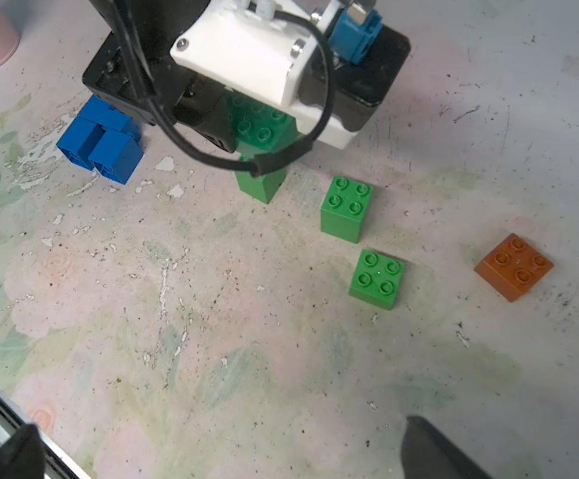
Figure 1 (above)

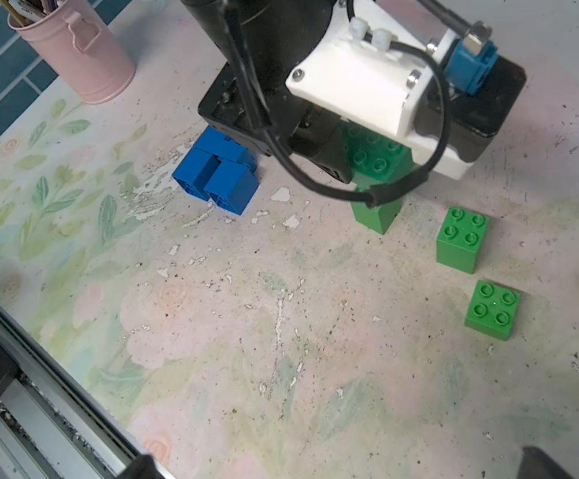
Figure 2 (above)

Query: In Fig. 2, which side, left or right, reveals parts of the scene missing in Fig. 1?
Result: left
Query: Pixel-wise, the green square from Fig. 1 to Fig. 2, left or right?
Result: right
